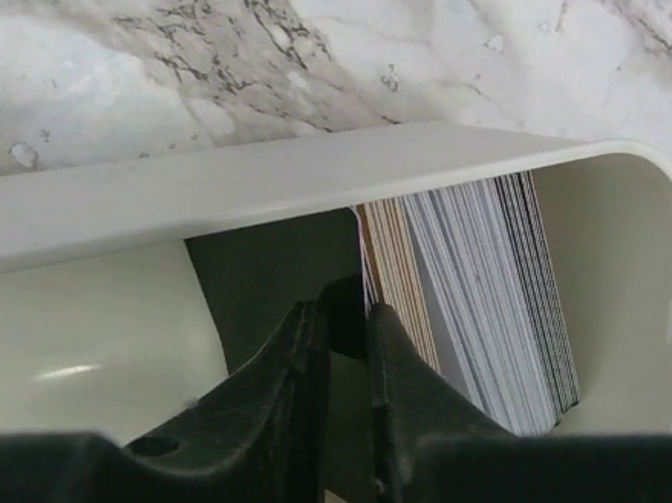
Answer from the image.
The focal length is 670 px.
> 17 cm — is point x=224, y=441 closer than that to the camera? Yes or no?
yes
> Could you work out the distance between point x=224, y=441 and point x=236, y=295? (in centimetres) Round it.
10
> What's the spatial distance between point x=14, y=277 and point x=185, y=502? (in centimetres) Round it.
14
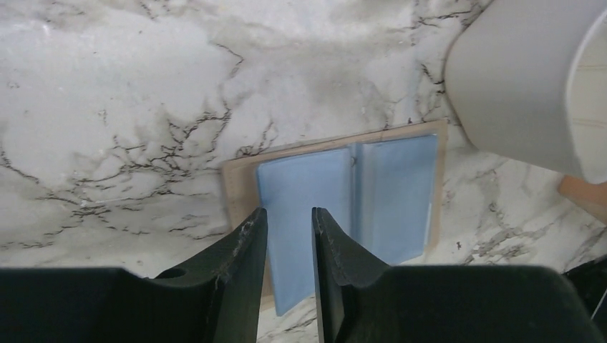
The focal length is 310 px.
> 8 cm — is point x=285, y=219 closer than that to the camera? Yes or no?
no
> Could you work out the distance between point x=371, y=31 and point x=52, y=91? (in centimetres) Round it.
16
> What's the spatial distance between point x=468, y=69 and point x=194, y=31? (in centimetres) Round it.
16
